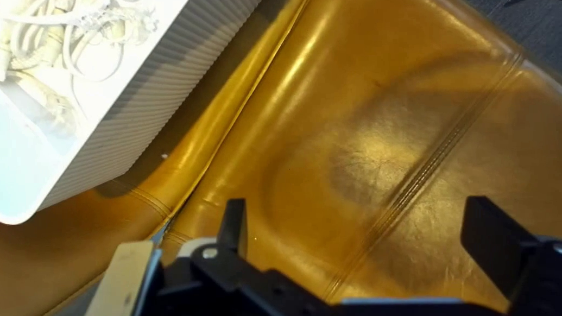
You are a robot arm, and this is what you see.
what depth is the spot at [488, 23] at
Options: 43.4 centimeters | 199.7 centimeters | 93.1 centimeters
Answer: 43.4 centimeters
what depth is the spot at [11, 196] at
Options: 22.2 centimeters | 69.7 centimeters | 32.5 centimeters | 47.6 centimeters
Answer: 32.5 centimeters
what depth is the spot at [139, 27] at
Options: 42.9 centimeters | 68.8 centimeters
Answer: 42.9 centimeters
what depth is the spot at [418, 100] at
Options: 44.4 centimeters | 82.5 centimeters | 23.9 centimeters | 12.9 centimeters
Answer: 44.4 centimeters
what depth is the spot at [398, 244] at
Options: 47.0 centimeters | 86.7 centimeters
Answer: 47.0 centimeters
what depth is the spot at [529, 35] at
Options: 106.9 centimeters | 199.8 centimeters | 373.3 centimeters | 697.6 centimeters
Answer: 106.9 centimeters
